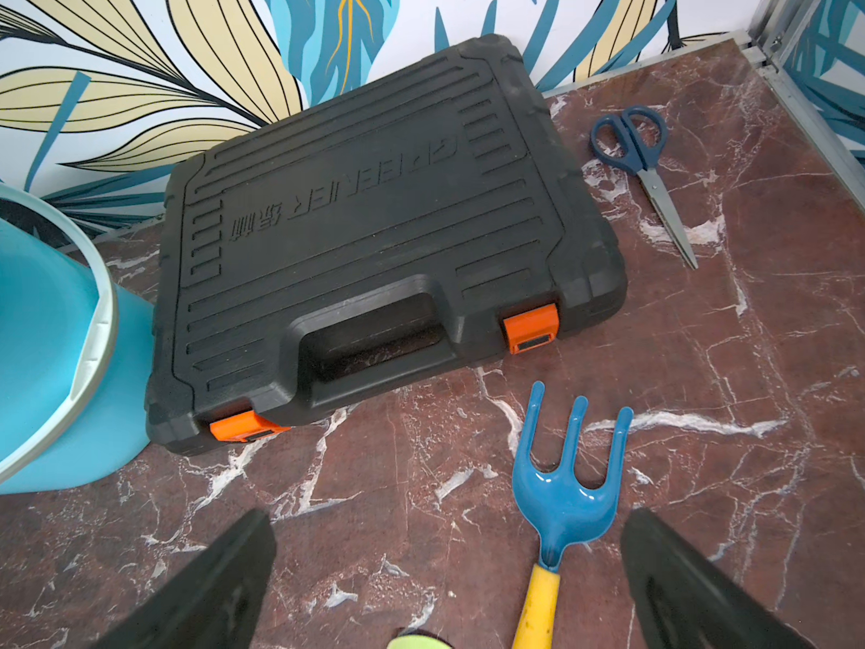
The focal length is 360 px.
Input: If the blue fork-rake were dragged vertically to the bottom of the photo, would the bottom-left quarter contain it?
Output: no
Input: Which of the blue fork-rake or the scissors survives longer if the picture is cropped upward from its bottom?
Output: the scissors
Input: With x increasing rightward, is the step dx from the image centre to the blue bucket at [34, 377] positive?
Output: no
